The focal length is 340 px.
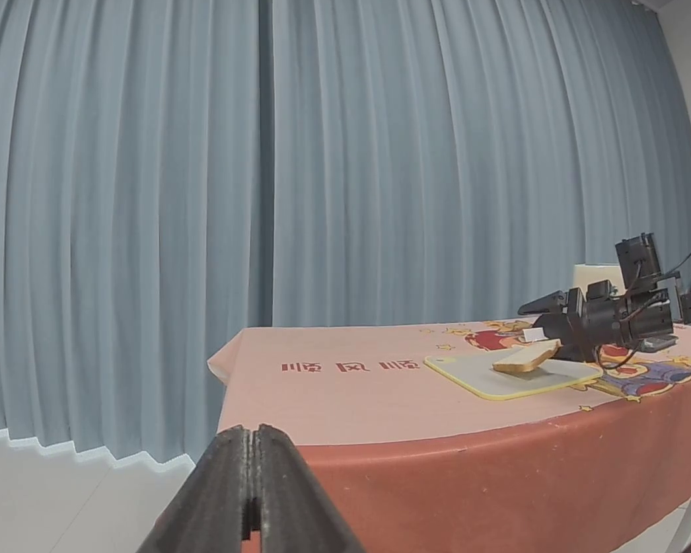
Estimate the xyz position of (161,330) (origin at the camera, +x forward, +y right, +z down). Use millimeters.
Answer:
(1214, -711, 226)

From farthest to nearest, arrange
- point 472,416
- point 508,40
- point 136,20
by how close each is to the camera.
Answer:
point 508,40
point 136,20
point 472,416

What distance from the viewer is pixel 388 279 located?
1441mm

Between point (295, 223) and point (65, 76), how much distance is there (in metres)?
1.270

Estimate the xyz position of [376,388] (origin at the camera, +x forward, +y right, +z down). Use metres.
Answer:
(0.478, 0.046, 0.154)

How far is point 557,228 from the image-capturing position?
1658mm

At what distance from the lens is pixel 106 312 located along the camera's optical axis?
3.790 ft

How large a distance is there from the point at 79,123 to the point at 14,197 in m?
0.460

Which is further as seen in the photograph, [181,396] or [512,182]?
[512,182]

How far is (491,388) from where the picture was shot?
0.473 meters

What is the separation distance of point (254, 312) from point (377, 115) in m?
0.956

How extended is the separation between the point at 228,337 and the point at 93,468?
0.853 metres

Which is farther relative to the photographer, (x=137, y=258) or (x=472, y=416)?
(x=137, y=258)

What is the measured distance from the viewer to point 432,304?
1486 millimetres

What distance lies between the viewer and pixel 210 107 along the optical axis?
3.918 ft

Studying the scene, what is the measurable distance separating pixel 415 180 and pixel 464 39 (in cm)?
82.4

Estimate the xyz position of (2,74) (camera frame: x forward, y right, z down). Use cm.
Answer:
(93.1, -157.1, -100.0)

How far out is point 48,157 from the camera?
104.8 centimetres

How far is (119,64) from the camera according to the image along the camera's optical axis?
1086mm

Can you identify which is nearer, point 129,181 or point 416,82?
point 129,181

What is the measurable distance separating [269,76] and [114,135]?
698mm

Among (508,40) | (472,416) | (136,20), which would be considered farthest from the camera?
(508,40)

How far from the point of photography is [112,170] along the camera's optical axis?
1.119 meters
